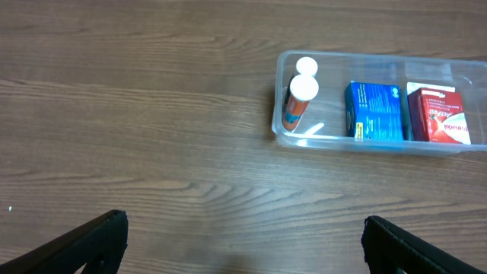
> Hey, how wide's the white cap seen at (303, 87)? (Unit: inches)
1.3 in
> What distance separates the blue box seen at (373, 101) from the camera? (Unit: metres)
0.406 m
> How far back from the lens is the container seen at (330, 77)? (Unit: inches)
16.3 in
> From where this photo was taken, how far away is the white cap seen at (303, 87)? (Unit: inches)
11.8 in
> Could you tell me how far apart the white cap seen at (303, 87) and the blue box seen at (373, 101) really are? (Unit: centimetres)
17.7 cm
